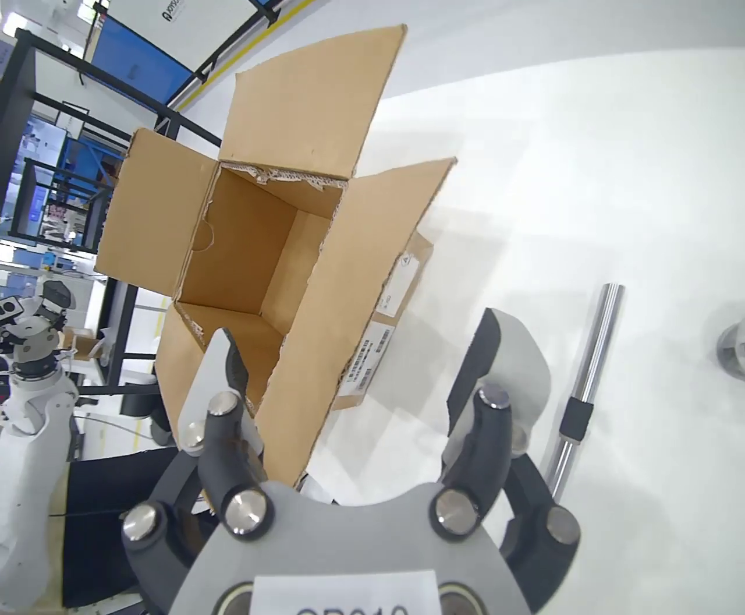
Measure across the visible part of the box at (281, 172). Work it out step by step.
Real size ≈ 48.3 cm
Edge pixels: (166, 410), (349, 35)
Size in pixels = √((349 - 166)² + (410 - 35)²) = 417 px
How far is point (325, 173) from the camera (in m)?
0.248
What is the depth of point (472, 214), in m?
0.327
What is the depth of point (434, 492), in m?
0.061
